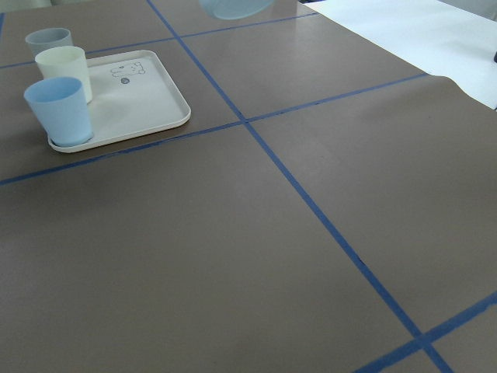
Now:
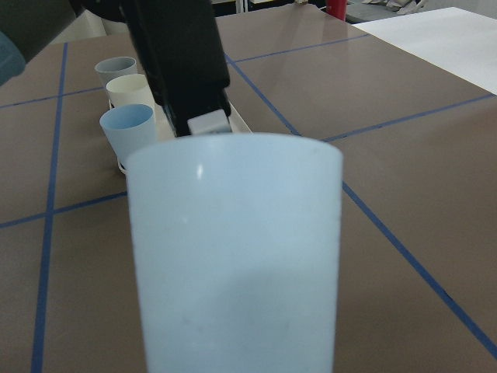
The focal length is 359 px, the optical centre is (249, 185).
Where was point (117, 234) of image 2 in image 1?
[43, 210]
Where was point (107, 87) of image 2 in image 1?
[36, 59]
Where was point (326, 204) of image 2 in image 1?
moved
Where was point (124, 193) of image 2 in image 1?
[53, 169]
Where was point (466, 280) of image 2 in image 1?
[378, 246]
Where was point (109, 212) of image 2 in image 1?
[36, 188]
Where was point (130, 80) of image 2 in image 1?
[62, 52]
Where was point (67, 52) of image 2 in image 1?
[4, 23]
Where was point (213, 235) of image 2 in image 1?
moved
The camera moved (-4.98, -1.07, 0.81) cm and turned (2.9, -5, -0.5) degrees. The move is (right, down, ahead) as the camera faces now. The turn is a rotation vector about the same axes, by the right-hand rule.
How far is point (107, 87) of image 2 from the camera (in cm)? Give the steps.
Same point in image 1: (36, 59)
Lens distortion: small
With the camera's turn undone = (36, 59) rotated by (-2.9, 5, 0.5) degrees = (80, 83)
Parallax in x = 80 - 107 = -27 px
Pixels from centre = 80 - 249 = -169 px
Depth = (focal length * move right - pixels from centre * move ahead) / parallax = (359 * (-4.98) - (-169) * 0.81) / (-27) = (-1787.82 - (-136.89)) / (-27) = -1650.93 / (-27) = 61.1 cm
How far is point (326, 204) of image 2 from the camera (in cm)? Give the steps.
Same point in image 1: it moved, so can't triangulate
Depth by eye ≈ 13.4 cm
